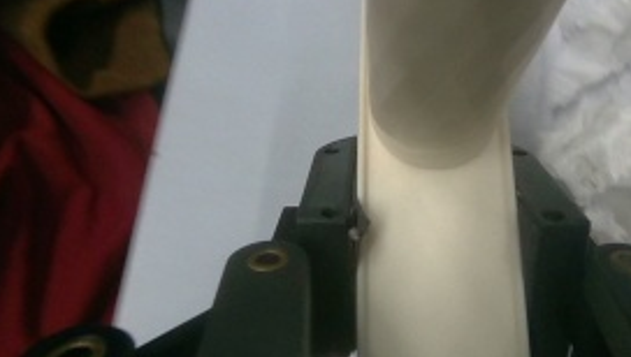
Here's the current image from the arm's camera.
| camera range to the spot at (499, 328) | 7.4 cm |
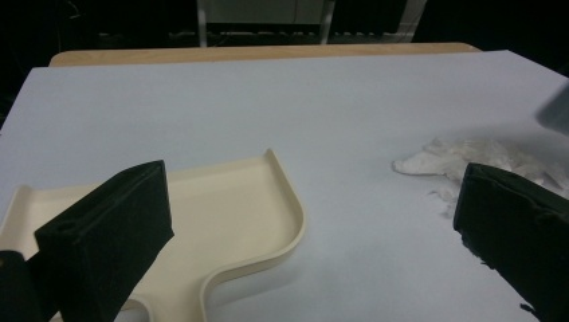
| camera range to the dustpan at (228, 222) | 20.6 cm |
